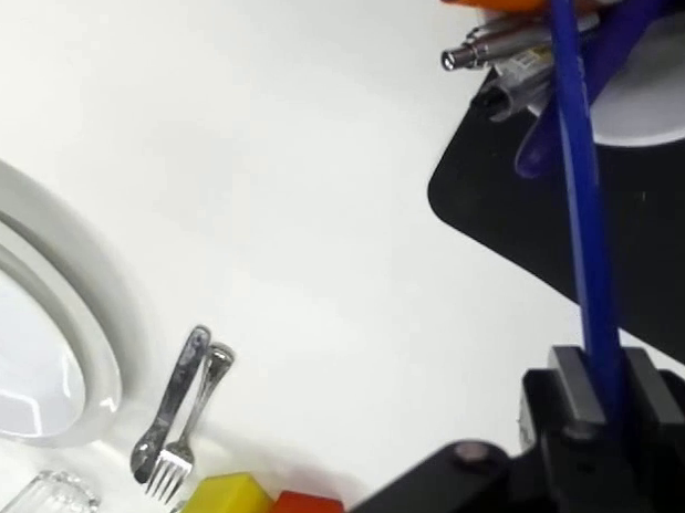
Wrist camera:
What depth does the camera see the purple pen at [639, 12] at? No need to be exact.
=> 24 cm
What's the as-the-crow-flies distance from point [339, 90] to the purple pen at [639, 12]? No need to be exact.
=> 17 cm
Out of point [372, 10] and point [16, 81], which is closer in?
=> Point [372, 10]
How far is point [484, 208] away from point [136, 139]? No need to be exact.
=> 19 cm
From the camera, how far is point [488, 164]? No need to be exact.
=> 37 cm
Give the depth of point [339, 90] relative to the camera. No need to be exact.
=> 39 cm
